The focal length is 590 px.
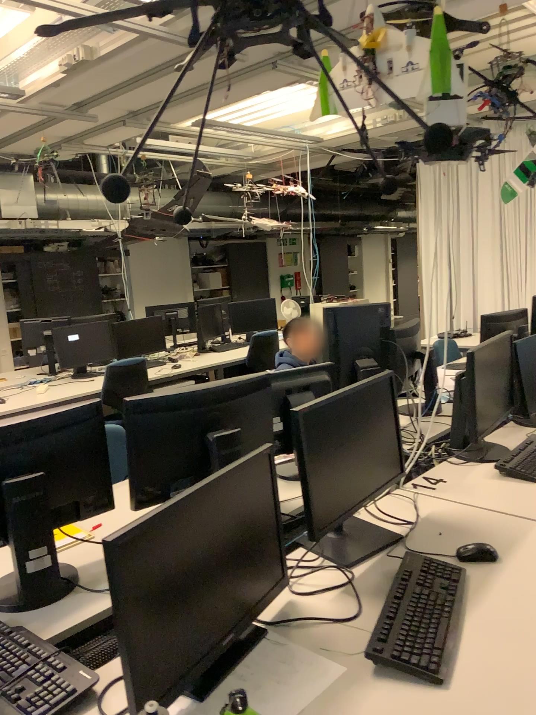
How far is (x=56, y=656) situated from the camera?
1.30 meters

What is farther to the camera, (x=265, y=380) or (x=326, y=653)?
(x=265, y=380)

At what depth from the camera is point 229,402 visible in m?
1.98

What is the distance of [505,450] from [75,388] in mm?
3285

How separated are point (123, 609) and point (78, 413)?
79 cm

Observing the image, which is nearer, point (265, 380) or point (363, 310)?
point (265, 380)

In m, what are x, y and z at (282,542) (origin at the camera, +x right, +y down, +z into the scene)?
(0.04, 0.51, 1.57)

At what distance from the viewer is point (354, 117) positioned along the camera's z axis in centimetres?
165

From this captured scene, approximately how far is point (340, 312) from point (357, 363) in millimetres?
247

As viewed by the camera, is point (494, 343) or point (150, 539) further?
point (494, 343)

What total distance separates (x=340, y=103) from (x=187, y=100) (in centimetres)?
316

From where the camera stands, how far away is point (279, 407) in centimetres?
238

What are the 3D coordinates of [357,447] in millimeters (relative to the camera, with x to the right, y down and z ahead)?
(272, 292, 1780)

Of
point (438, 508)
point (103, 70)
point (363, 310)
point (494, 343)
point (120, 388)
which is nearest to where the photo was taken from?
point (438, 508)

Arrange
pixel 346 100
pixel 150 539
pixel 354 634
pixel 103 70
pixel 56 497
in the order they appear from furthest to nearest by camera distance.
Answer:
pixel 103 70
pixel 56 497
pixel 346 100
pixel 354 634
pixel 150 539

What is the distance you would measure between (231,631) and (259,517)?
0.26 m

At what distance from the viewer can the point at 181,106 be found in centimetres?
450

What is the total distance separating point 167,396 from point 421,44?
3.95 feet

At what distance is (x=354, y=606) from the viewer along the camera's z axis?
1.47 metres

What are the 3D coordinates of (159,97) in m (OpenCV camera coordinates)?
(-0.76, -1.77, 4.17)

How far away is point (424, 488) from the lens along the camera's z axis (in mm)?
2160

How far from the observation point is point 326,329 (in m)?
2.74

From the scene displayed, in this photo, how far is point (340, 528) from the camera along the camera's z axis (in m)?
1.86
